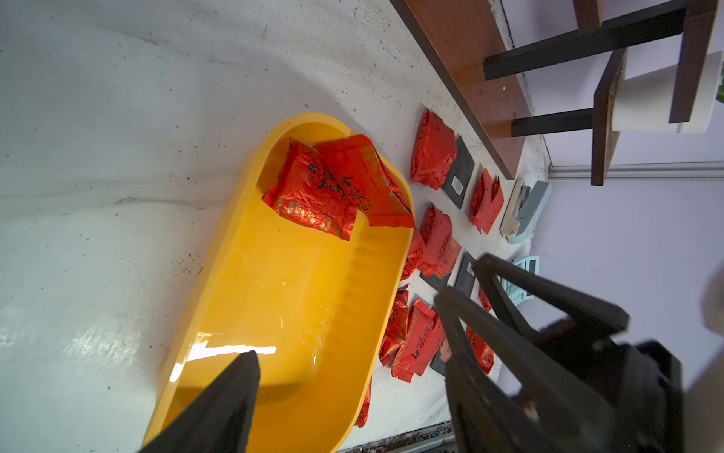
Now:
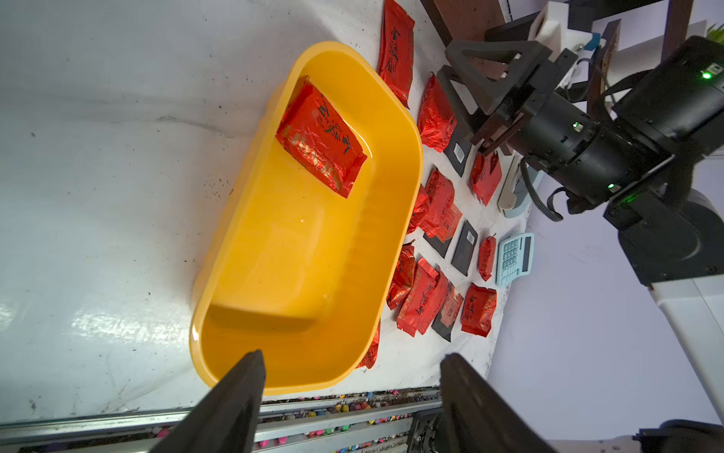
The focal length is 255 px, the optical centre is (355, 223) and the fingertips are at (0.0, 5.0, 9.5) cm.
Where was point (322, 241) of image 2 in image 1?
[308, 300]
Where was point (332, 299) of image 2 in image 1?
[319, 359]
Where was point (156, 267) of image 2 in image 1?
[117, 359]
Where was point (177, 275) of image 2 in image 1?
[141, 363]
